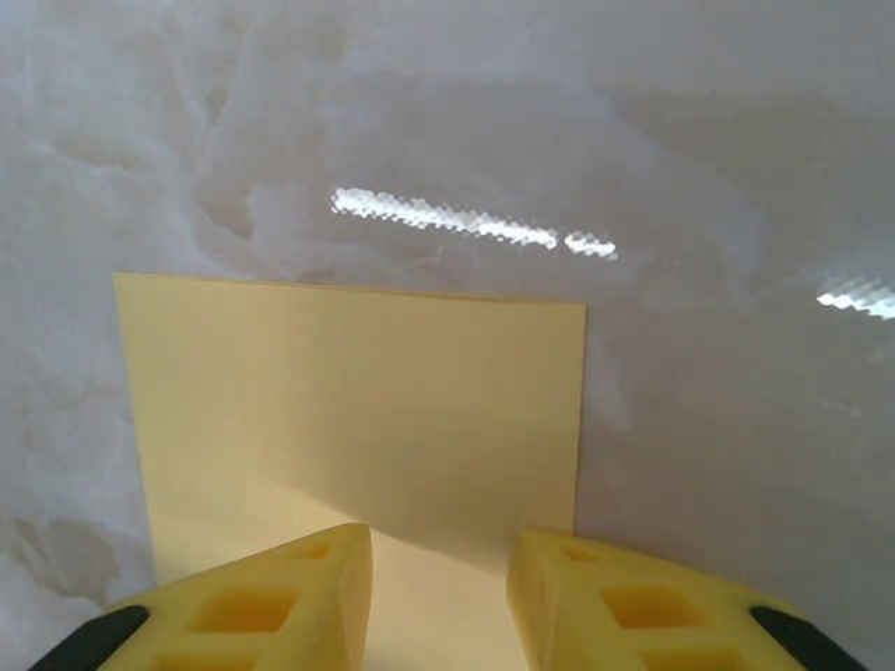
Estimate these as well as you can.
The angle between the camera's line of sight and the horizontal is 65°.
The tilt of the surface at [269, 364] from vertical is 90°.
